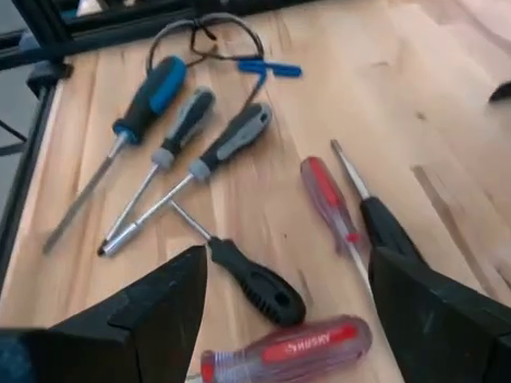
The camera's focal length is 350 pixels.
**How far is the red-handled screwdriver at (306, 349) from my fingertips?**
approx 12.3 centimetres

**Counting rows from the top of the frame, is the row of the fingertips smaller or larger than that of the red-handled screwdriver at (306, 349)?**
The row number is smaller for the fingertips.

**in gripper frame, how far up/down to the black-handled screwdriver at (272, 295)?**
For the arm to point straight at the black-handled screwdriver at (272, 295), its up/down shift in the end effector's frame is 8.6 centimetres down.

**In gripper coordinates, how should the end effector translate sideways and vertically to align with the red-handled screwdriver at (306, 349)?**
The sideways and vertical offset from the gripper's axis to the red-handled screwdriver at (306, 349) is 1.9 centimetres to the right and 10.1 centimetres down.

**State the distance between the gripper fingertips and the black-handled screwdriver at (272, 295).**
Close to 13.2 centimetres.

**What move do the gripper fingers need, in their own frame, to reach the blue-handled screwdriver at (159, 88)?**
11.6 centimetres to the left, 3.3 centimetres up and 30.1 centimetres forward from the fingertips.

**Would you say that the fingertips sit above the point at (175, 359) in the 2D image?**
Yes.

